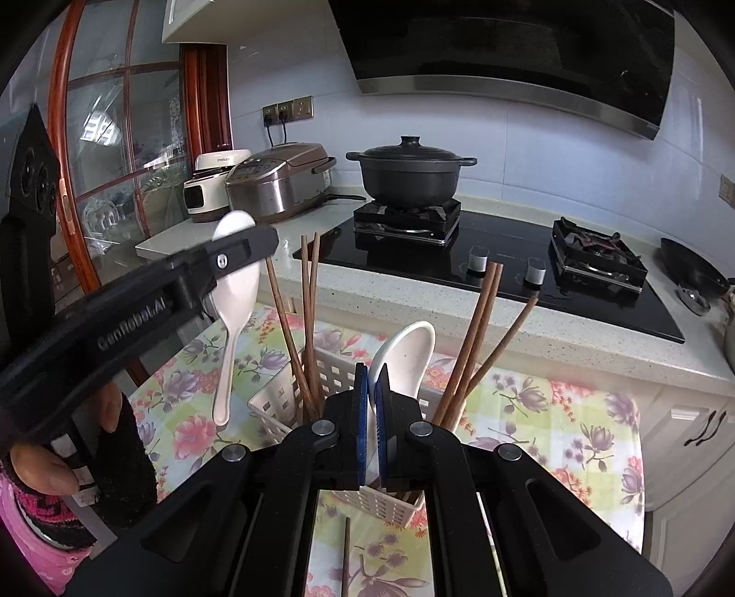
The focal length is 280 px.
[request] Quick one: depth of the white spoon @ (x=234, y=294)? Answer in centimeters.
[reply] 14
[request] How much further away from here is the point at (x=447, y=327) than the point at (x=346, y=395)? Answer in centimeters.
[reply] 29
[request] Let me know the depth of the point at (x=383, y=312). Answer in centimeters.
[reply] 43
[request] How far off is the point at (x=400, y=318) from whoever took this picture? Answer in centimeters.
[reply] 42
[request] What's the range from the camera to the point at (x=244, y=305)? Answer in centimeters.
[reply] 14
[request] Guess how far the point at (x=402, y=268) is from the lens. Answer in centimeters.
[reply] 49
